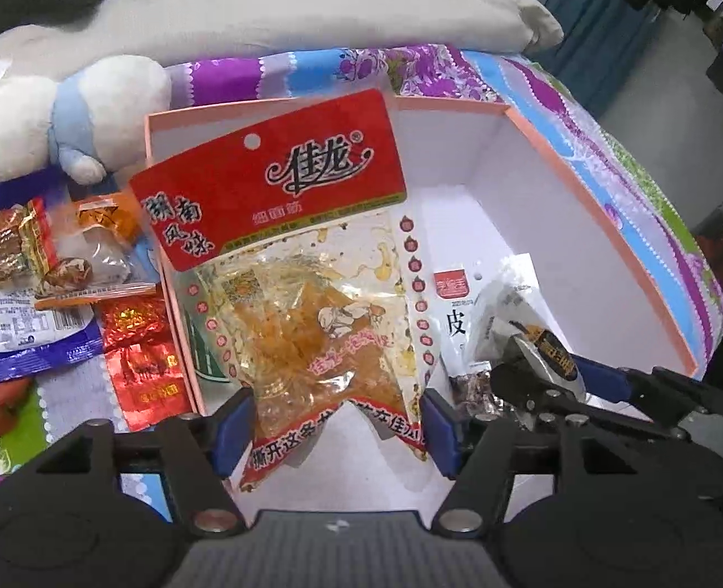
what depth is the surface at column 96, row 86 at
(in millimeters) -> ~251 millimeters
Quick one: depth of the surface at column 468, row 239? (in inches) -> ~15.9 inches
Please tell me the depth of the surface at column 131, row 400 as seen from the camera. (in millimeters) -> ~236 millimeters
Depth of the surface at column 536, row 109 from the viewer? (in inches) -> ~25.2 inches
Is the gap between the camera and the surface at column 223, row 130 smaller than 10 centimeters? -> Nope
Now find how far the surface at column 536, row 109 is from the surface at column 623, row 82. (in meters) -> ~1.776 meters
